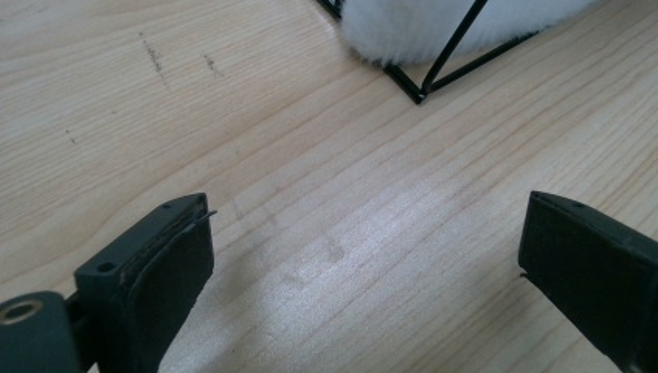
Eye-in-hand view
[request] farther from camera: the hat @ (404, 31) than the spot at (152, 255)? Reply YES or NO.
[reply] YES.
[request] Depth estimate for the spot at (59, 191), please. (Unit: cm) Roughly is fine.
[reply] 13 centimetres.
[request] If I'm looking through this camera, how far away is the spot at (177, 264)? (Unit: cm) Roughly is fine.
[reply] 7 centimetres.
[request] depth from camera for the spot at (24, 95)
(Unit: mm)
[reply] 146 millimetres.
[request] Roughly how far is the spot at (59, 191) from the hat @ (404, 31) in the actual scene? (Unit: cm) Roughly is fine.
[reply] 14 centimetres.
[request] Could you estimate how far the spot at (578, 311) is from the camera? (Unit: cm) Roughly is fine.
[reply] 7 centimetres.
